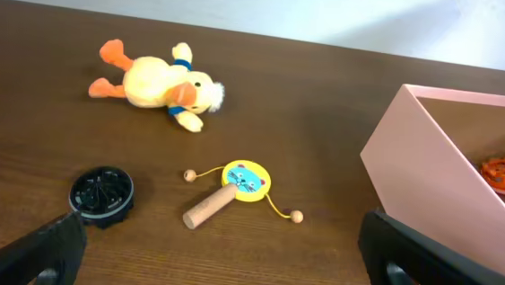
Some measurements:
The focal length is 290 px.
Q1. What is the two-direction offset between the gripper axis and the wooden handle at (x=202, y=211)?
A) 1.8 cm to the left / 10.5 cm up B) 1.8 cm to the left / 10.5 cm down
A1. B)

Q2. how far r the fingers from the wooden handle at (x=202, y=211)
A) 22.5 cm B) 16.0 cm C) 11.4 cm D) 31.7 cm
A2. B)

